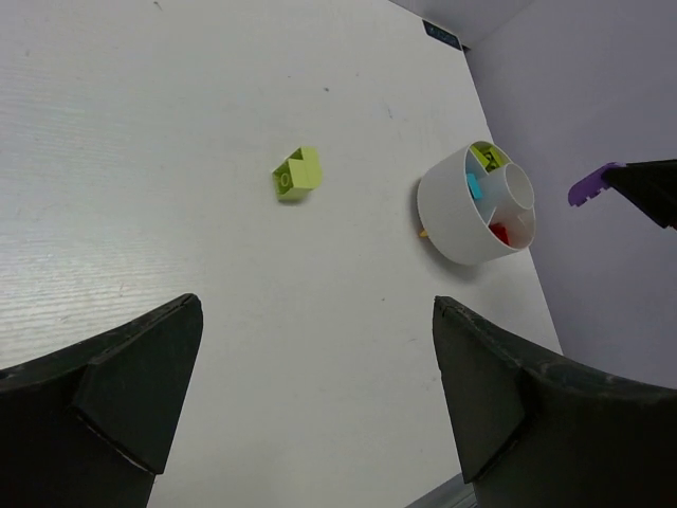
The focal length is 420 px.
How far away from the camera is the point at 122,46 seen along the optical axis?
371mm

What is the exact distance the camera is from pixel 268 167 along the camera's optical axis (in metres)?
0.431

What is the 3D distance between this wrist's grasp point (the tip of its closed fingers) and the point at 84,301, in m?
0.226

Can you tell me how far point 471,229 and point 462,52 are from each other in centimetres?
48.9

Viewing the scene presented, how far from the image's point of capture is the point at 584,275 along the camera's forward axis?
708mm

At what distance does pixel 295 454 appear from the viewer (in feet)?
1.170

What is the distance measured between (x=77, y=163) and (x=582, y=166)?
73.9 centimetres

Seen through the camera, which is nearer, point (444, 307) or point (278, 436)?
point (444, 307)

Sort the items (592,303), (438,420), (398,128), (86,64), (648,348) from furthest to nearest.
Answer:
(592,303), (648,348), (398,128), (438,420), (86,64)

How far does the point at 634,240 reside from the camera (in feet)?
2.136

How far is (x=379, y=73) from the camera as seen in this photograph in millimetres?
604

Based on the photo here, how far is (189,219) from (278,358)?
146 millimetres

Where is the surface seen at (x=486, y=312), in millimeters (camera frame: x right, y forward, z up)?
(220, 587, -77)

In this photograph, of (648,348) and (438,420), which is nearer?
(438,420)

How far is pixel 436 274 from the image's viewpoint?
54.4cm

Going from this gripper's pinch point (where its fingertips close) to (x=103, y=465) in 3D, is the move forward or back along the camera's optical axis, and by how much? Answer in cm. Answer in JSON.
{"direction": "back", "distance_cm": 6.4}

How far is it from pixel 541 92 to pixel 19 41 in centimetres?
77.1

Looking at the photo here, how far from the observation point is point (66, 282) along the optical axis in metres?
0.292

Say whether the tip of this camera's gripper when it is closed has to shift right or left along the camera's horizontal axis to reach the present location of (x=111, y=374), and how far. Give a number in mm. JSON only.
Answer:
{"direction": "left", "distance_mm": 42}

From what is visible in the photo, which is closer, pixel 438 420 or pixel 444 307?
pixel 444 307

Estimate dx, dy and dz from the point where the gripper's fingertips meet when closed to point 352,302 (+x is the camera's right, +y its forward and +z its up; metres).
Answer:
(0.029, 0.296, -0.030)

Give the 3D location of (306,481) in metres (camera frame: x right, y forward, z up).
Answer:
(-0.021, 0.355, -0.192)

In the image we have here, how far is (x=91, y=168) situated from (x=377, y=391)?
33.2 centimetres

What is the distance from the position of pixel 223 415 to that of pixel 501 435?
28.5cm

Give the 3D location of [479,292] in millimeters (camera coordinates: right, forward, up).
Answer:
(213, 592, -49)

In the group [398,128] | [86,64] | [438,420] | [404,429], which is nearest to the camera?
[86,64]

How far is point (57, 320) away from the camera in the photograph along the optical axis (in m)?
0.282
